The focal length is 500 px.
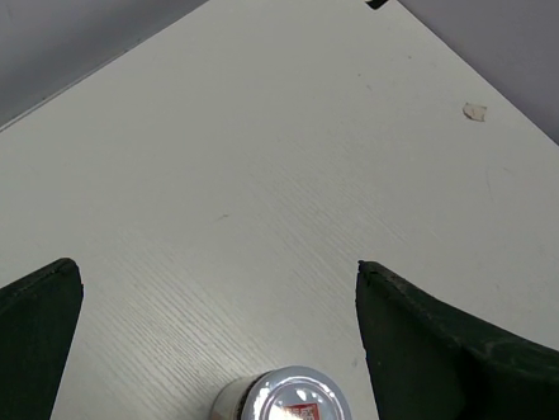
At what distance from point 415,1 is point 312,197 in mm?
285

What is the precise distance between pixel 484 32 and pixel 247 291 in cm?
38.7

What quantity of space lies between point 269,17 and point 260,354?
32.9cm

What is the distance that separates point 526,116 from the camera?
1.916 ft

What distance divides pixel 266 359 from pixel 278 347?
0.01 meters

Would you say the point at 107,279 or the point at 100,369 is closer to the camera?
the point at 100,369

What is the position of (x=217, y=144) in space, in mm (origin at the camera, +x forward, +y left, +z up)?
(427, 54, 57)

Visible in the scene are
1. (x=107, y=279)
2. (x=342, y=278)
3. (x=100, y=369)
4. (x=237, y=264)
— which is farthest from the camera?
(x=342, y=278)

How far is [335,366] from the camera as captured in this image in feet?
1.26

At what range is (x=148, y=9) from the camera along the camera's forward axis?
0.47 metres

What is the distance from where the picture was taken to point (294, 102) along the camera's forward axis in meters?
0.47

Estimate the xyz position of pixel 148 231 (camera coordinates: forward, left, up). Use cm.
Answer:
(37.7, 10.1, -1.7)

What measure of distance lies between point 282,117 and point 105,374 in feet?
0.87

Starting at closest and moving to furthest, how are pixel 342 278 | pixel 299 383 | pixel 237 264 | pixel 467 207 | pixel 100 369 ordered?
pixel 299 383 → pixel 100 369 → pixel 237 264 → pixel 342 278 → pixel 467 207

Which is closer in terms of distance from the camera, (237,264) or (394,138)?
(237,264)

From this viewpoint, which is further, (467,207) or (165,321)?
(467,207)

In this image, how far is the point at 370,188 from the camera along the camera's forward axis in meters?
0.46

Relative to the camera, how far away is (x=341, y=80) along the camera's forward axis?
501mm

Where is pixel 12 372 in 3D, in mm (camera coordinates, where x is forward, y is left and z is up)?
(99, 56, -34)

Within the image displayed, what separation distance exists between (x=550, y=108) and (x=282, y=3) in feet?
1.03

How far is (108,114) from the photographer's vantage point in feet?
1.32

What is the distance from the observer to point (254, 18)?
0.49m

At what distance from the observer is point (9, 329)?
98 millimetres
